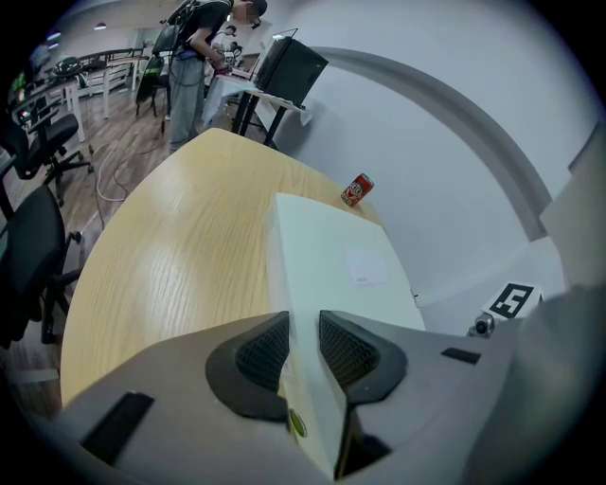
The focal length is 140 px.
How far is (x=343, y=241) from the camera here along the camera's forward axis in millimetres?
182

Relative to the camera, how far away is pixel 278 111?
3.930ft

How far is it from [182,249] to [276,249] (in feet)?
0.352

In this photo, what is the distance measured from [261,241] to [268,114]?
2.947 meters

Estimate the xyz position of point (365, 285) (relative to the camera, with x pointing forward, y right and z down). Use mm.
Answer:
(153, 69, 50)

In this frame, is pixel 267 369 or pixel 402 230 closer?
pixel 267 369

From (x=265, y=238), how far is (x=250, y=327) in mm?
131

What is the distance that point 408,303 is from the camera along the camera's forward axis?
16.8cm

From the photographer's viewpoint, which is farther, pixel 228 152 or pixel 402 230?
pixel 402 230

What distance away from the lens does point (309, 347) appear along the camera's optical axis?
106mm

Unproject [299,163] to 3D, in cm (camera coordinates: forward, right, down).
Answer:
(38.7, -1.4, -22.9)

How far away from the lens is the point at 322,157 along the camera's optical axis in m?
1.237

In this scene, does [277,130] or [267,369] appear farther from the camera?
[277,130]

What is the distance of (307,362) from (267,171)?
323mm

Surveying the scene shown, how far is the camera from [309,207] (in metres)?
0.182

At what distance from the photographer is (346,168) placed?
1064 mm

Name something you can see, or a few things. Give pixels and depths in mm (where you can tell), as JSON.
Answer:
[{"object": "wooden desk", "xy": [179, 255], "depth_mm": 125}, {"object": "person", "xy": [193, 67]}, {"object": "red can", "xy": [357, 188], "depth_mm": 358}]

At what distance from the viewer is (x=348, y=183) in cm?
106.3
